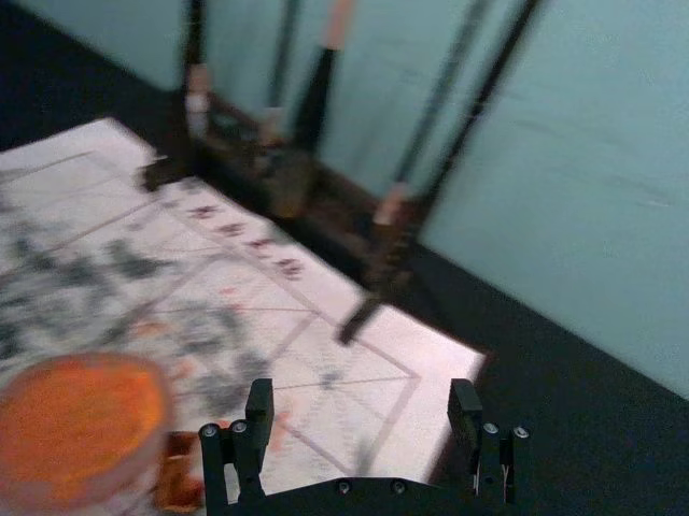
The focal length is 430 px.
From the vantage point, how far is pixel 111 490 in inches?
9.20

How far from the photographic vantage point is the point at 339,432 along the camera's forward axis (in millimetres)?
298

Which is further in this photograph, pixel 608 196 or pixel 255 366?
pixel 608 196

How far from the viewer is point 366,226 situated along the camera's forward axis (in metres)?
0.422

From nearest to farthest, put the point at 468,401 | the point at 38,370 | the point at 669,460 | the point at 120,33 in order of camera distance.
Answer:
the point at 468,401
the point at 38,370
the point at 669,460
the point at 120,33

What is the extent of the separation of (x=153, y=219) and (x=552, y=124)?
361mm

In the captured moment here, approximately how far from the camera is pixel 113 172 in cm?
42.4

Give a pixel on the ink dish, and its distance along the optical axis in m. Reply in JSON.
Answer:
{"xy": [81, 419], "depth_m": 0.249}

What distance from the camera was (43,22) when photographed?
60.3 cm

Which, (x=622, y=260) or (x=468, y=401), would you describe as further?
(x=622, y=260)

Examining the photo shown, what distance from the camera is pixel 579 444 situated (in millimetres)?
339

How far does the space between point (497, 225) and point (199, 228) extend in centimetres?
28.8

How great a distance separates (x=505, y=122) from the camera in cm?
36.6

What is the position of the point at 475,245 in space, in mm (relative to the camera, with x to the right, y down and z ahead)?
(138, -13, 437)

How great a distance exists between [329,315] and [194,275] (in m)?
0.120

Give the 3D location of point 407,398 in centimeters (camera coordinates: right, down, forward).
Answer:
(5.1, 10.9, 32.9)

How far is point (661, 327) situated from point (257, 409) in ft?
1.325

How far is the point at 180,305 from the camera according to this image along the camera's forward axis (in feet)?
1.101
